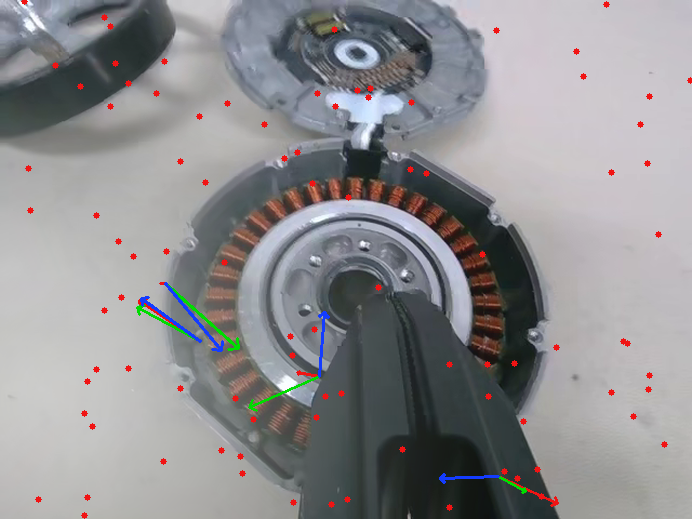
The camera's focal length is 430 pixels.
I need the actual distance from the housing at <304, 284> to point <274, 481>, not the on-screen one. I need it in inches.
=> 2in
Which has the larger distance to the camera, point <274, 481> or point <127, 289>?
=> point <127, 289>
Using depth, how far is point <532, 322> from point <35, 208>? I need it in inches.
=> 6in
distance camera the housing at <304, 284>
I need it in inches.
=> 4in
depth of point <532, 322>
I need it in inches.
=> 4in
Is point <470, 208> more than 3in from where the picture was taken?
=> yes
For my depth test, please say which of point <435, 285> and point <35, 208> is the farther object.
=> point <35, 208>
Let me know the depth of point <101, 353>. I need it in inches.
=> 5in
